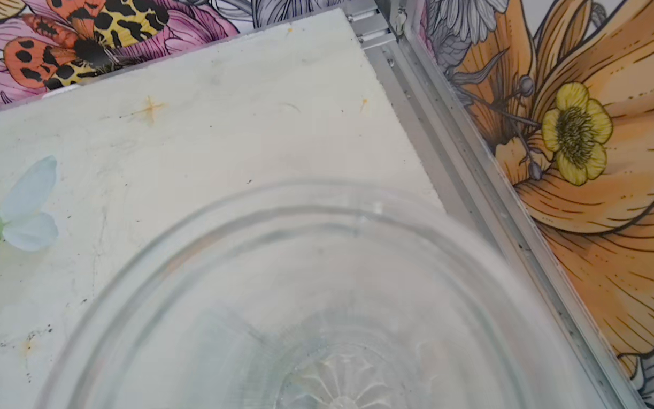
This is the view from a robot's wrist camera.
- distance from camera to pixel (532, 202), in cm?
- Looks like 30.8 centimeters.
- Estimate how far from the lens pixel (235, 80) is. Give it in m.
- I'd estimate 0.344 meters.
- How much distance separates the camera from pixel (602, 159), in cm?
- 23.2 centimeters from the camera.
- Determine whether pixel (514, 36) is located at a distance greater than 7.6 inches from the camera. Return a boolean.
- true
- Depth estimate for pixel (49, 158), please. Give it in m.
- It's about 0.317 meters away.
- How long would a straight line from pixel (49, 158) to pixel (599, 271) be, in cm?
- I'd say 44.9 centimeters.
